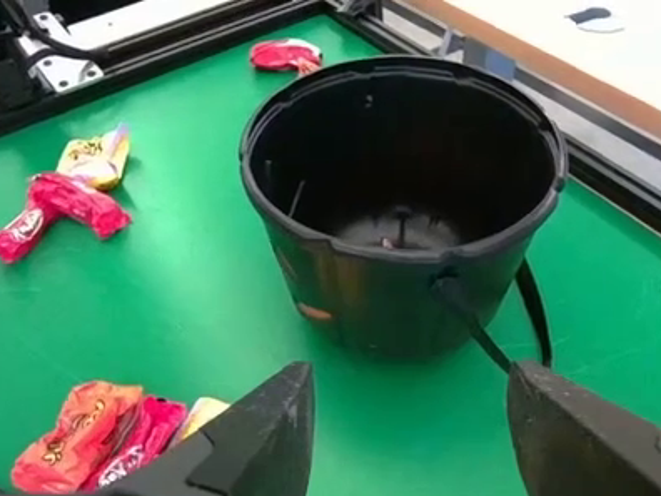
Q: Forward gap along the gripper's pointing direction between gripper tips and the black bucket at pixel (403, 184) in mm? Format: JSON
A: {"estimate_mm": 319}
Q: For this frame, decide whether the end effector is aligned with the black bucket to within 40 millimeters. Format: JSON
A: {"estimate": true}
